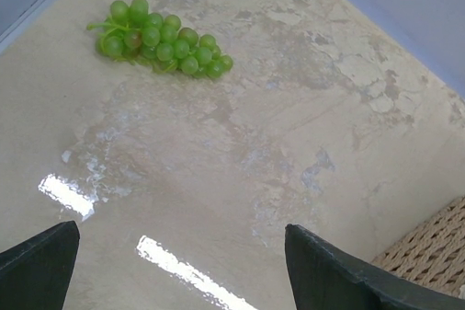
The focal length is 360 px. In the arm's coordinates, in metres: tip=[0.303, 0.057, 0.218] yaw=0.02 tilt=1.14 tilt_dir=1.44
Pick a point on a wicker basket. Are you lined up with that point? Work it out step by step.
Wicker basket: pixel (442, 255)
Where the gripper would land if lowered straight down: (121, 254)
Offset right in the image ≈ 0.308 m
Offset up in the image ≈ 0.000 m
Image right, in the arm's axes = (cos(yaw), sin(yaw)) = (cos(0.02), sin(0.02)) = (1.000, 0.020)
Image up, in the arm's axes = (-sin(yaw), cos(yaw)) = (-0.020, 1.000)
Move = offset right × image right + offset up × image up = 0.308 × (1.000, 0.020) + 0.000 × (-0.020, 1.000) = (0.308, 0.006) m
New position = tip + move = (0.303, 0.057) + (0.308, 0.006) = (0.611, 0.063) m
Distance to move = √(0.308² + 0.006²) = 0.308 m
Lined up (within 0.02 m)? 0.308 ≥ 0.02, so no
